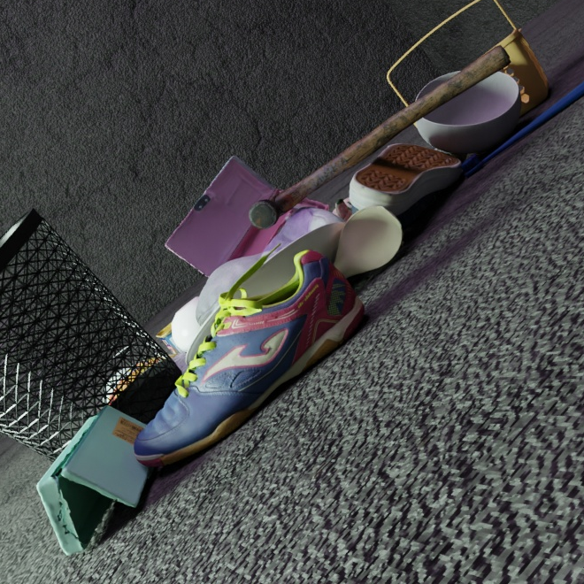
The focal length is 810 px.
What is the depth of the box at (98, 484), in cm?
72.7
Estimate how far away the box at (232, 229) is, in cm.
115.8
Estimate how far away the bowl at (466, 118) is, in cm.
104.6
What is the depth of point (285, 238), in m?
0.939
